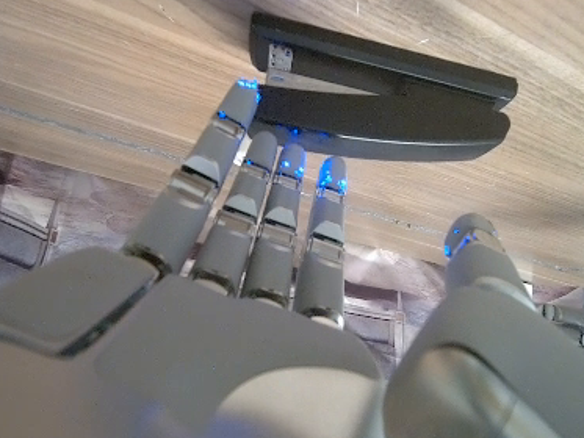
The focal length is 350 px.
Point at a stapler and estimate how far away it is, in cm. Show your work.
Pixel: (393, 93)
Edges: (266, 76), (504, 137)
Apparent size = √((504 - 266)² + (137 - 76)²) = 246 px
Actual size ≈ 13.5 cm
Distance from the camera = focal length × actual size / apparent size = 350 × 13.5 / 246 = 19.2 cm
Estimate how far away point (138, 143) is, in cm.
42.7
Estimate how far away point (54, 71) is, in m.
0.29
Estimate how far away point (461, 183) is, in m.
0.36
